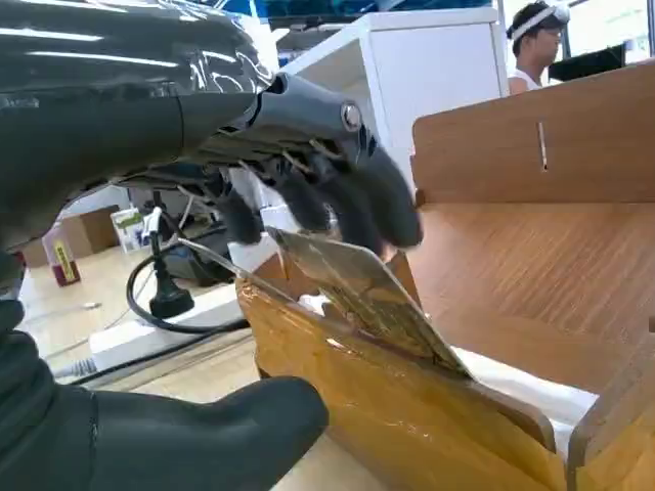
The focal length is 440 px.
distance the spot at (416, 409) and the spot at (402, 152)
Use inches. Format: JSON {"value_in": 13.4}
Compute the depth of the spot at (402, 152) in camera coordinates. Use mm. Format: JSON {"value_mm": 440}
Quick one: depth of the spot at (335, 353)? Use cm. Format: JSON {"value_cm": 16.9}
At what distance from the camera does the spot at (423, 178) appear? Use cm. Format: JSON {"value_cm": 29.7}
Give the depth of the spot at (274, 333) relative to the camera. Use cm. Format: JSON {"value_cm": 21.9}
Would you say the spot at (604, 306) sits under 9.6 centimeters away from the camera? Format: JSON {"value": false}
